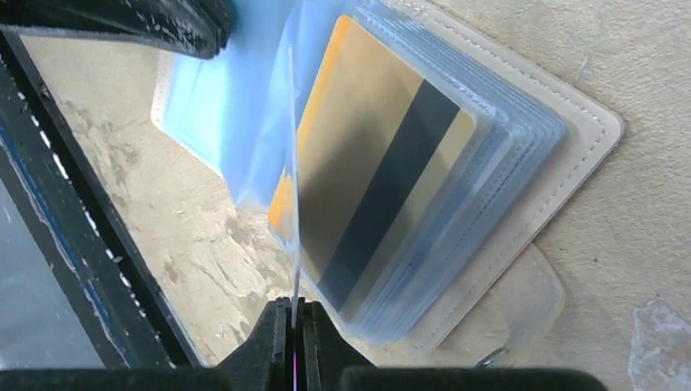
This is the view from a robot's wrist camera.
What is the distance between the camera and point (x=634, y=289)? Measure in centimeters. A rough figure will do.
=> approximately 14 centimeters
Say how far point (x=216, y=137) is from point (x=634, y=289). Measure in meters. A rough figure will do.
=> approximately 0.15 meters
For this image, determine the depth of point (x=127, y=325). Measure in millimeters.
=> approximately 346 millimeters
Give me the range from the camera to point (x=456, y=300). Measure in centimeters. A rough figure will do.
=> approximately 17 centimeters
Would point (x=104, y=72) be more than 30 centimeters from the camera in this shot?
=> no
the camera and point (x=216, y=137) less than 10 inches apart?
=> yes
